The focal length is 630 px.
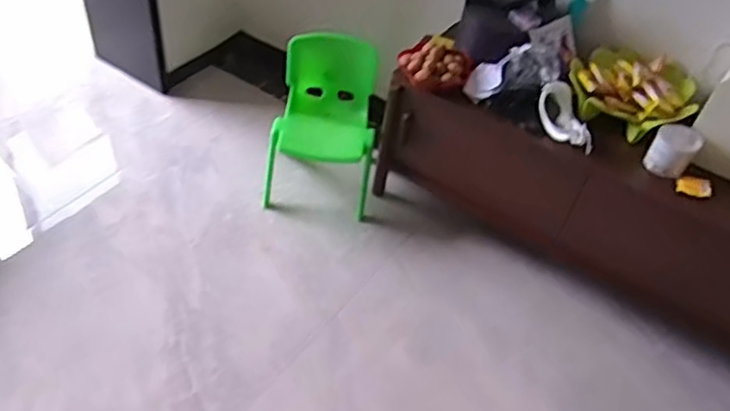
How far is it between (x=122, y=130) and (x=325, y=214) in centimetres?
74.9

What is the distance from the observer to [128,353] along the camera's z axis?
1454 millimetres

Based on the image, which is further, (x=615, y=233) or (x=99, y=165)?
(x=99, y=165)

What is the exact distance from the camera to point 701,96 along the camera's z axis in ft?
4.631

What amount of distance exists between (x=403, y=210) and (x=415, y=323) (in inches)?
15.84

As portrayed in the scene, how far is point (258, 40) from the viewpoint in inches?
86.75

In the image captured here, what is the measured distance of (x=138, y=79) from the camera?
6.841ft

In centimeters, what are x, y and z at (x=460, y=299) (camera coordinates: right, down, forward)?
(23.5, 23.5, 157.8)

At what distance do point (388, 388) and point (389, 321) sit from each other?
0.173 m

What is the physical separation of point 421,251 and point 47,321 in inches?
38.42

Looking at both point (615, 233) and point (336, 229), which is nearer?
point (615, 233)

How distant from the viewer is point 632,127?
141.4cm

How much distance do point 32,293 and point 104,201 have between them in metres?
0.350

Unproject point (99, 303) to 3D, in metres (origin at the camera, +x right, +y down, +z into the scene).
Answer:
(-0.677, 0.251, 1.557)

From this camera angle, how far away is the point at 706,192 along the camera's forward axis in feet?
4.305

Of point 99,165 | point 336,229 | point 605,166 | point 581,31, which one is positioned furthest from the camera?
point 99,165

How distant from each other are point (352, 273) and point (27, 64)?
58.19 inches

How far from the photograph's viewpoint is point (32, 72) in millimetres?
2219

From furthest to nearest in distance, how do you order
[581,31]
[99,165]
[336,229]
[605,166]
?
[99,165] > [336,229] > [581,31] > [605,166]

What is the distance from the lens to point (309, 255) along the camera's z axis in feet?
5.486

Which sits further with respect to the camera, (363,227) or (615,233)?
(363,227)

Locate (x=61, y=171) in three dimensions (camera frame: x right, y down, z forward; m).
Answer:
(-1.144, -0.126, 2.316)

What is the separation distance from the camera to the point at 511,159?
1512 millimetres
